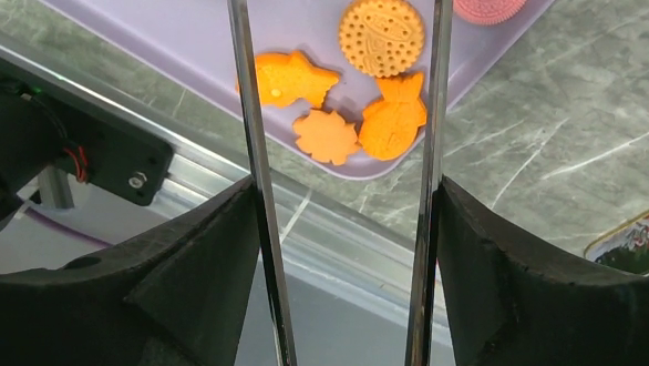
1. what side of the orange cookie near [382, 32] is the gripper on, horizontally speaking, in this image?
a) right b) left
b) left
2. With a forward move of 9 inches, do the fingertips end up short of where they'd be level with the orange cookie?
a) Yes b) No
b) No
